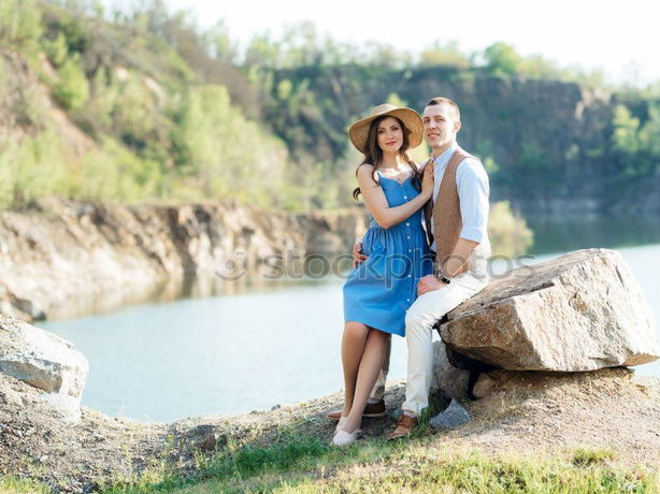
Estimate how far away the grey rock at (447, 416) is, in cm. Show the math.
Opposite edges: (433, 428), (461, 404)
Actual size ≈ 26.0 cm
Size in pixels = √((461 − 433)² + (428 − 404)²) = 37 px
Focal length ≈ 910 px
Depth = focal length × actual size / size in pixels = 910 × 26.0 / 37 = 639.5 cm
